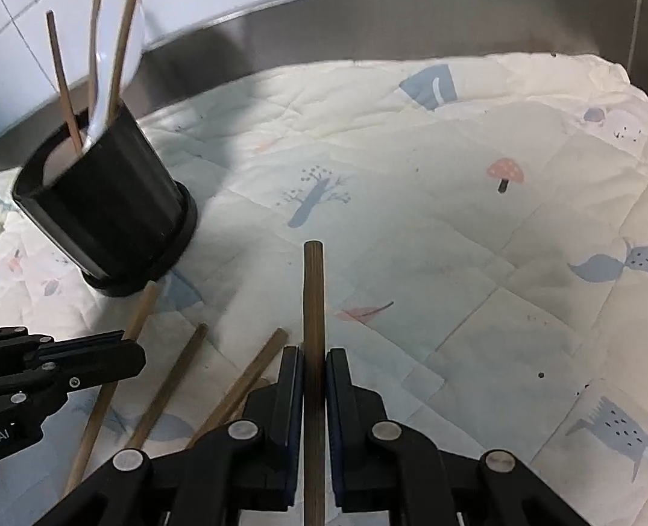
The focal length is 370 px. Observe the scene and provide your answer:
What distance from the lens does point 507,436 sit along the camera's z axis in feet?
0.467

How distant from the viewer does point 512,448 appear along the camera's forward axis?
0.138m

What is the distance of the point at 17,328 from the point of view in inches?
5.99

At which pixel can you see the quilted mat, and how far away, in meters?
(490, 217), 0.213 meters

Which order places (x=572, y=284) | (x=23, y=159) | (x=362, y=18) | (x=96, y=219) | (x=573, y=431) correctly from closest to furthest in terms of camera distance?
1. (x=573, y=431)
2. (x=572, y=284)
3. (x=96, y=219)
4. (x=362, y=18)
5. (x=23, y=159)

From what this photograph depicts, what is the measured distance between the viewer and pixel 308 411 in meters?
0.114

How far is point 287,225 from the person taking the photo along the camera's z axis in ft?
0.814

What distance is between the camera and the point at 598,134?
0.217 metres

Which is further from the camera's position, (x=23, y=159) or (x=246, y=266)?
(x=23, y=159)

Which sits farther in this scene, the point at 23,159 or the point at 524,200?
the point at 23,159

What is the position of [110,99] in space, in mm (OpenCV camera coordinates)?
(-137, -105, 192)

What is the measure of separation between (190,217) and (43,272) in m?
0.186

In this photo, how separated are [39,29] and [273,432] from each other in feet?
1.360

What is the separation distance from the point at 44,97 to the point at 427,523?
1.546 feet

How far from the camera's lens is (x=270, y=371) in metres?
0.190

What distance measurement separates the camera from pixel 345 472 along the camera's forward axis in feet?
0.231

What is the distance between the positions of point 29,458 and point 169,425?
0.141m

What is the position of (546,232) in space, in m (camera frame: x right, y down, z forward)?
(0.136, -0.018, 0.197)
